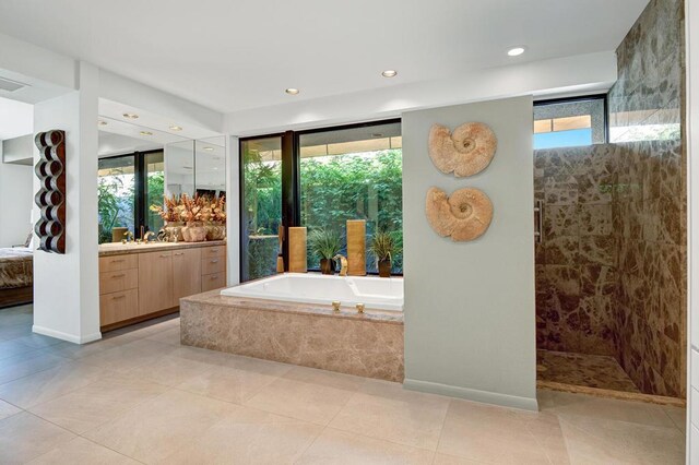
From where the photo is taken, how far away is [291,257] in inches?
182

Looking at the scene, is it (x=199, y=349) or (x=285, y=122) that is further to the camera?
(x=285, y=122)

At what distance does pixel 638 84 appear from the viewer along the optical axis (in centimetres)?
270

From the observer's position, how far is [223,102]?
175 inches

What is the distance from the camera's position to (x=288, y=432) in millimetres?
1884

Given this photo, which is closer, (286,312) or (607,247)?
(286,312)

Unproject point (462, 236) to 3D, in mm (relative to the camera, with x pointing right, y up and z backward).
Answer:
(672, -23, -2189)

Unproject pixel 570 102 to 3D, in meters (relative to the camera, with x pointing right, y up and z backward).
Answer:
(2.13, 1.26, -3.55)

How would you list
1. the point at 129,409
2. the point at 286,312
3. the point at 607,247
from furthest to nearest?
the point at 607,247
the point at 286,312
the point at 129,409

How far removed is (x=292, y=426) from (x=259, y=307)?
1131mm

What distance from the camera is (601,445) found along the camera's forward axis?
5.73 ft

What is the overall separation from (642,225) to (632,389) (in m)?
1.19

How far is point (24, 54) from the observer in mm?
2902

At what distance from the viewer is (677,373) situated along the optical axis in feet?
6.94

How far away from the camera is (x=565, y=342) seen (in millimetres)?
3436

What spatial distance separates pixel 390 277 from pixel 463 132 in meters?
2.05

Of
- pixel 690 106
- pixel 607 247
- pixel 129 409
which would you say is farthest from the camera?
pixel 607 247

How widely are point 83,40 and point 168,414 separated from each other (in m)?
2.88

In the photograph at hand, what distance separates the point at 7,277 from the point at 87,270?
2351 mm

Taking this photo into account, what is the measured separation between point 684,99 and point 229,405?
124 inches

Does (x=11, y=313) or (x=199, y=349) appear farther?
(x=11, y=313)

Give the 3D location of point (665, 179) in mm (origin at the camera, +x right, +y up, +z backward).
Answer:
(1927, 323, -2244)

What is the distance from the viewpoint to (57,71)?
10.2 ft
